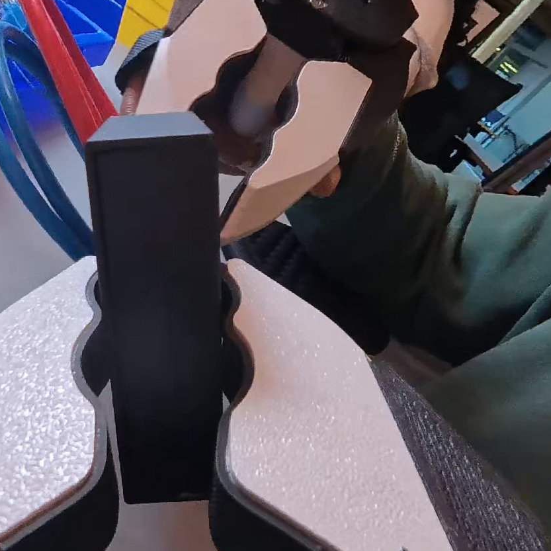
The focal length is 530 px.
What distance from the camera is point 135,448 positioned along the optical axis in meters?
0.109

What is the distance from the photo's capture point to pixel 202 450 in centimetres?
11.3

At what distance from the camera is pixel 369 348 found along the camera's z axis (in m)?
0.471

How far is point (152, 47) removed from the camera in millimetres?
200

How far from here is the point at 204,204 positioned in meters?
0.098

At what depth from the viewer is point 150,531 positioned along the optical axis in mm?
215

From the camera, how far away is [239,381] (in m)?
0.099

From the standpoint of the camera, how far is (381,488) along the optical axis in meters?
0.075

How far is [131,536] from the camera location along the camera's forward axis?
0.681 feet

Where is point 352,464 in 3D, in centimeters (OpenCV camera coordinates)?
(1.0, 2.7, 7.7)

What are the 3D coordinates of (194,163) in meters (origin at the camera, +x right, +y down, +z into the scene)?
(-0.016, -0.020, 0.096)
